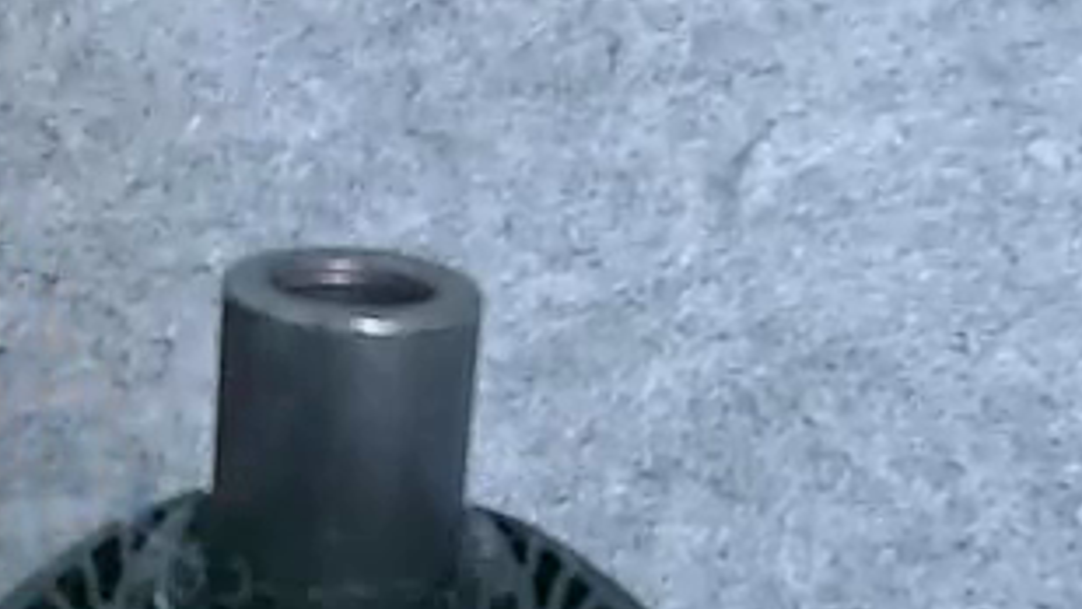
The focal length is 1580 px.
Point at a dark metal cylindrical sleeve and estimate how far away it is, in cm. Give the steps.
Pixel: (351, 348)
Endpoints: (205, 508), (464, 525)
Apparent size = √((464 - 205)² + (525 - 508)²) = 260 px
Physical size ≈ 1.9 cm
Depth = focal length · physical size / apparent size = 1580 · 1.9 / 260 = 11.5 cm
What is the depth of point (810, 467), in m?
0.199
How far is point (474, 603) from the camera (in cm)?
11.5
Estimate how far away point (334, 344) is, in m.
0.107
